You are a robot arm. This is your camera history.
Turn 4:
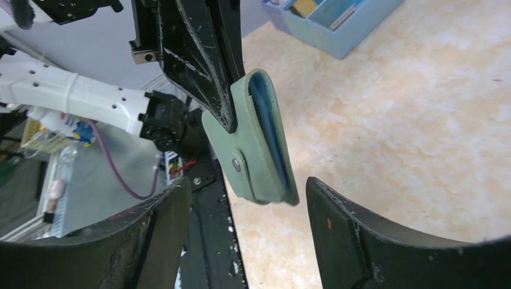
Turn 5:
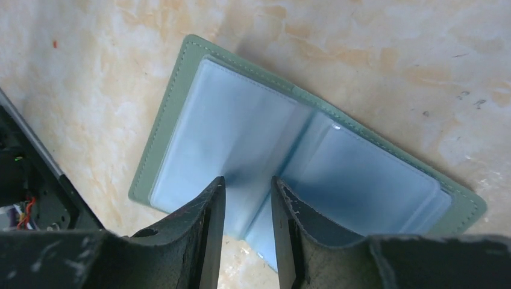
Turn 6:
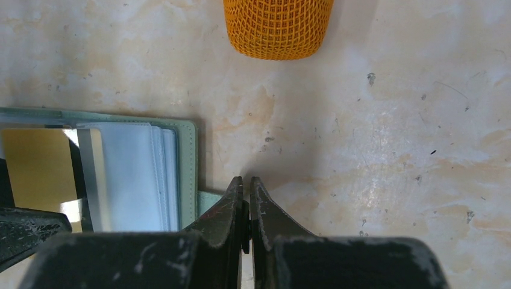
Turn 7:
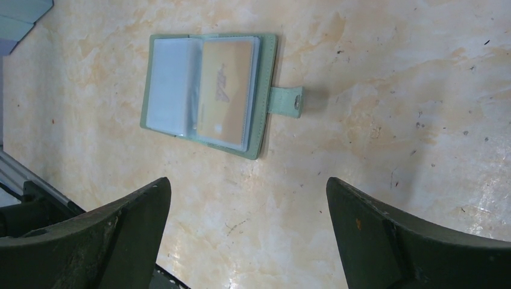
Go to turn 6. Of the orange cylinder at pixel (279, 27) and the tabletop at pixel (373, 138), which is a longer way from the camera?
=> The tabletop is more distant.
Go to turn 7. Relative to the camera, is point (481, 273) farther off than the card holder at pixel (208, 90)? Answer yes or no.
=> No
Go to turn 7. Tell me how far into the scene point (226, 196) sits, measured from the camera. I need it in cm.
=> Around 25.2 centimetres.
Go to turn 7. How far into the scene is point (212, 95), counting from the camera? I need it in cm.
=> The depth is 23.7 centimetres.
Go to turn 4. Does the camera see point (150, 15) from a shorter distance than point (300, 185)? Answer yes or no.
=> Yes
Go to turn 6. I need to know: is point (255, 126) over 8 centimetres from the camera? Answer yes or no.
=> Yes
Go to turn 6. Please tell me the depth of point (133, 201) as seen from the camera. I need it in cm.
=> That's 16.3 centimetres.
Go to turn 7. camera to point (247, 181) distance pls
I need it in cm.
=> About 23.8 centimetres.
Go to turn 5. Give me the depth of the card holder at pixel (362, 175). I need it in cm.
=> The camera is 12.6 centimetres from the card holder at pixel (362, 175).
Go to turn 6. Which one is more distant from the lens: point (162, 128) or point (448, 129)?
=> The farther one is point (162, 128).
